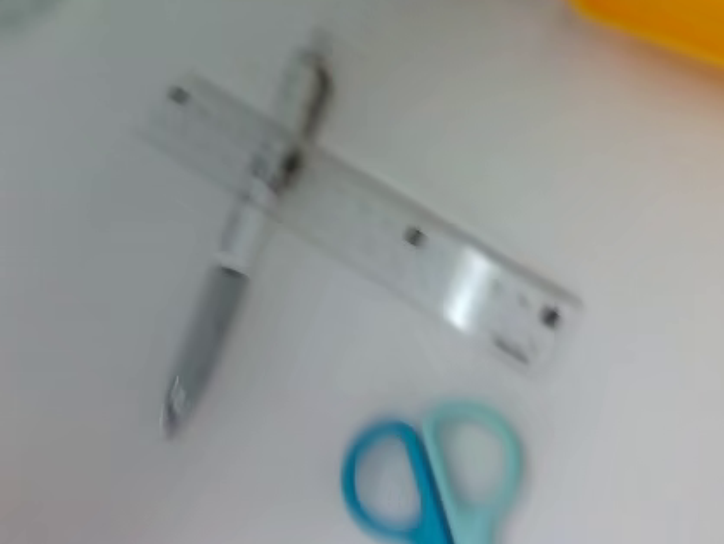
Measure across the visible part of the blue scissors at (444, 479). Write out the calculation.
Real size: about 5.2 cm
Opposite edges: (342, 479), (522, 479)
Size in pixels = 522 - 342 = 180 px
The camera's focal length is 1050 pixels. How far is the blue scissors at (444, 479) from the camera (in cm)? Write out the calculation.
Distance = focal length * real size / size in pixels = 1050 * 5.2 / 180 = 30.3 cm
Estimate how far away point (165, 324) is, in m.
0.349
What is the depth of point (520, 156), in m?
0.345
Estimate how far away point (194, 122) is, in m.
0.380
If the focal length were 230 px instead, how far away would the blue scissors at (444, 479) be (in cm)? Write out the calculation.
Distance = focal length * real size / size in pixels = 230 * 5.2 / 180 = 6.6 cm
